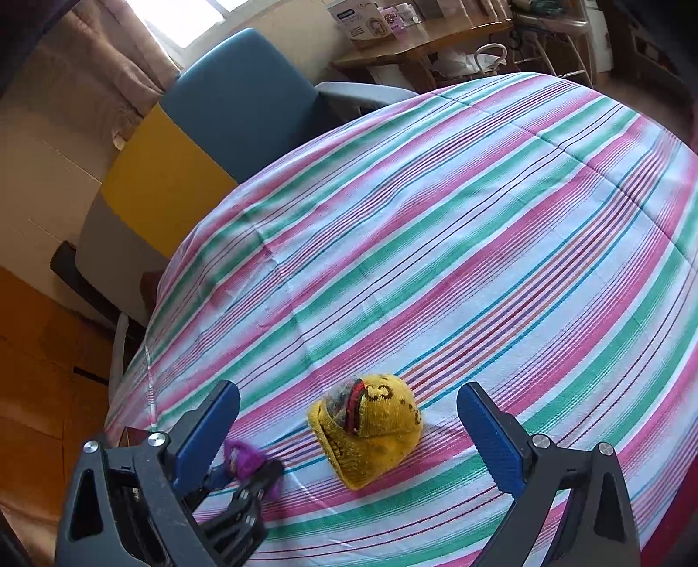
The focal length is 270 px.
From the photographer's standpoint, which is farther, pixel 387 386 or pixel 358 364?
pixel 358 364

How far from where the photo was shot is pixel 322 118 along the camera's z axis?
67.1cm

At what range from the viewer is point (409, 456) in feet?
0.502

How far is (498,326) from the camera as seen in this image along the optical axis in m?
0.160

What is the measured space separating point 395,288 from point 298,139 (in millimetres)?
710

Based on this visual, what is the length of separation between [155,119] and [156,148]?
102 mm

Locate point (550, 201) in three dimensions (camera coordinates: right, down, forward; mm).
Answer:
(172, -87, 166)

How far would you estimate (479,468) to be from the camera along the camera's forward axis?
127 millimetres

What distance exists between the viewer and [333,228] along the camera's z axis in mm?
280

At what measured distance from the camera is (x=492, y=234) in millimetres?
186

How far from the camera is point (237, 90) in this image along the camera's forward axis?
1.800 feet

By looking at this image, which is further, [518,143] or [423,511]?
[518,143]

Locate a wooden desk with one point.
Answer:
[419, 48]

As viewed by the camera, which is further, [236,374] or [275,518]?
[236,374]

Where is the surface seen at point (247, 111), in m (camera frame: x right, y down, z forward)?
(-0.293, -0.570, 0.597)

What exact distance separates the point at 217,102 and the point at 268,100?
0.505ft

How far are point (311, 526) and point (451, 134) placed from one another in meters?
0.417

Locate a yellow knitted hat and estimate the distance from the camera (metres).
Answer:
(370,431), 0.135 metres

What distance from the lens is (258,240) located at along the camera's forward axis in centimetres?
32.5
